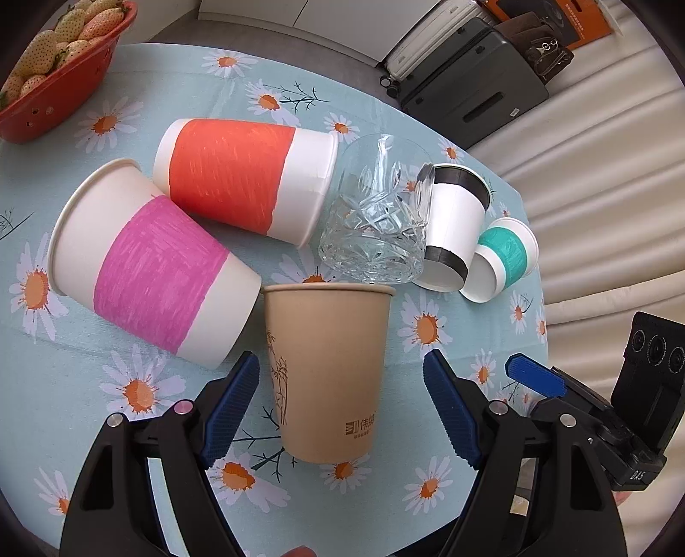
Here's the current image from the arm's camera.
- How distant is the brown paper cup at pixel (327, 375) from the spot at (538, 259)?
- 98.4 centimetres
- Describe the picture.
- A black gripper with blue pads reaches over a flowered table holding several paper cups, a clear glass mug and a basket of fruit.
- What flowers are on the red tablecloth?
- Daisies, but the tablecloth is light blue.
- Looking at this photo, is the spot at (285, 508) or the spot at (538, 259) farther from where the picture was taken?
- the spot at (538, 259)
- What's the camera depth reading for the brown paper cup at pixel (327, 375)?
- 10.8 centimetres
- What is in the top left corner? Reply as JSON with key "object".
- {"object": "red basket of pale strawberries"}
